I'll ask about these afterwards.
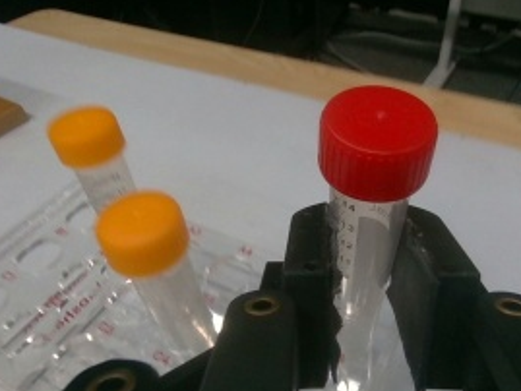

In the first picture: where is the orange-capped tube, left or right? left
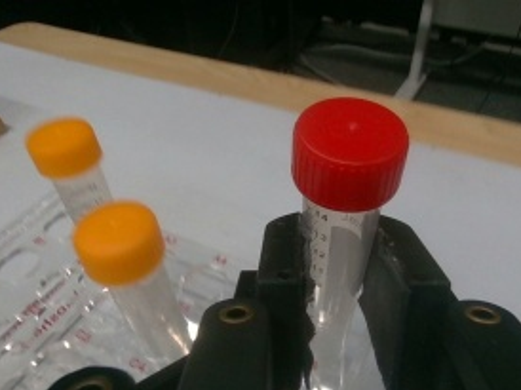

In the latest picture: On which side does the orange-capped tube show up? left
